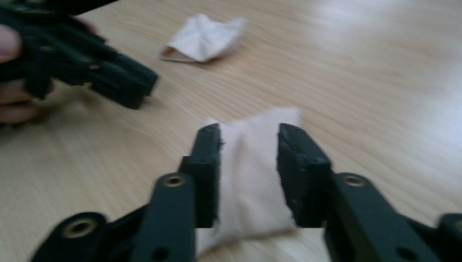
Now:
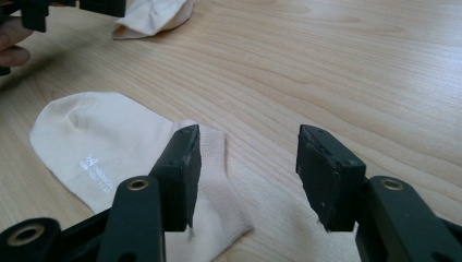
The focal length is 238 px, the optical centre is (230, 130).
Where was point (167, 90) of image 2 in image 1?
[215, 116]
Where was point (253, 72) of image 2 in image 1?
[301, 111]
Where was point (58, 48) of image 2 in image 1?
hidden
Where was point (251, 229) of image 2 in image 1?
out of view
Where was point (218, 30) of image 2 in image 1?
[264, 65]
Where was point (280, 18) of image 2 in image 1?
[325, 62]
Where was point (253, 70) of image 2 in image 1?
[301, 109]
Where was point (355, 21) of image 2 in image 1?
[399, 76]
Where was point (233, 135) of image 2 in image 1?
hidden
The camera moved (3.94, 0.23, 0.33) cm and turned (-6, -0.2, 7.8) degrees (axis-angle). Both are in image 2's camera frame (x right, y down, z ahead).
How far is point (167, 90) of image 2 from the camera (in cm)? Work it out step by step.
In image 1: (215, 116)
Lens distortion: small
With the camera's turn undone = (215, 116) rotated by (6, 0.2, -7.8) degrees = (212, 93)
Disparity in x = 212 − 167 = 45 px
Pixels from centre = 212 − 230 = -18 px
Depth = (focal length × move right − pixels from centre × move ahead) ÷ disparity = (238 × 3.94 − (-18) × 0.33) ÷ 45 = (937.72 − (-5.94)) ÷ 45 = 943.66 ÷ 45 = 21.0 cm
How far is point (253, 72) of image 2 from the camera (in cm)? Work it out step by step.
In image 1: (301, 111)
Lens distortion: small
With the camera's turn undone = (301, 111) rotated by (6, 0.2, -7.8) degrees = (298, 76)
Disparity in x = 298 − 253 = 45 px
Pixels from centre = 298 − 230 = 68 px
Depth = (focal length × move right − pixels from centre × move ahead) ÷ disparity = (238 × 3.94 − 68 × 0.33) ÷ 45 = (937.72 − 22.44) ÷ 45 = 915.28 ÷ 45 = 20.3 cm
